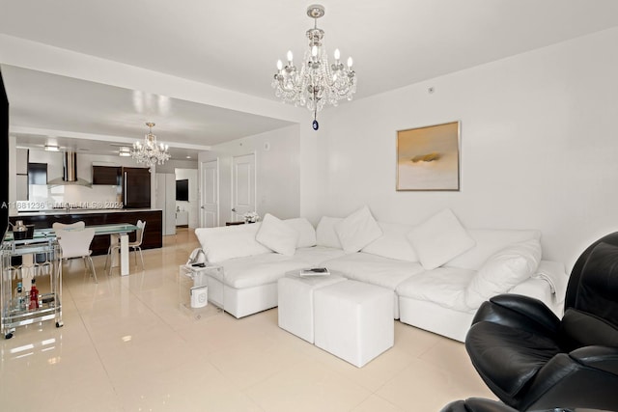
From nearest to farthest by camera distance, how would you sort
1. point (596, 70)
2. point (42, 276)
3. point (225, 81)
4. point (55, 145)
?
point (596, 70), point (225, 81), point (42, 276), point (55, 145)

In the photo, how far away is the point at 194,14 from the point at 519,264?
3193 mm

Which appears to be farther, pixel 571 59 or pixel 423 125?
pixel 423 125

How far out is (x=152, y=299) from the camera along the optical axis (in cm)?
371

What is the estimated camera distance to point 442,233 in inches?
135

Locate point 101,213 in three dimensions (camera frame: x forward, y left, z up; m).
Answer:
(6.44, 4.40, -0.16)

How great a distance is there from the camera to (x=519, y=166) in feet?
10.5

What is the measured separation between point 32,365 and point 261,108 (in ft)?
12.6

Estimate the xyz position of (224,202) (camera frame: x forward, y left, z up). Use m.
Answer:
(7.21, 2.01, 0.09)

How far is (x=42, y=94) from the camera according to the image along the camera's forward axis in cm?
366

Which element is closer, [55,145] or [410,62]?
[410,62]

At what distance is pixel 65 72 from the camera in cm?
300

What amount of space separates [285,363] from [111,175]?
26.9 ft

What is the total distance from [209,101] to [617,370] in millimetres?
4354

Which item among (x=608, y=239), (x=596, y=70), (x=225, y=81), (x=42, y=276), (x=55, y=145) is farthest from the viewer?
(x=55, y=145)

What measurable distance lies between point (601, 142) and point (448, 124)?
4.63 feet

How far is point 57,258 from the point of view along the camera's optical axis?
3115 mm

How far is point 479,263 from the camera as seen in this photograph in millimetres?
3154

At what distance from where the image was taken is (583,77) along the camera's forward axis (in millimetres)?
2828

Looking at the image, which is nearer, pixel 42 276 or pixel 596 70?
pixel 596 70

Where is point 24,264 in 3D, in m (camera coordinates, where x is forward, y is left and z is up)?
(3.57, 3.35, -0.69)

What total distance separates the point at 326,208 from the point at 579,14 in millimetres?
3792

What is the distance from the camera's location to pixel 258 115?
15.3 feet
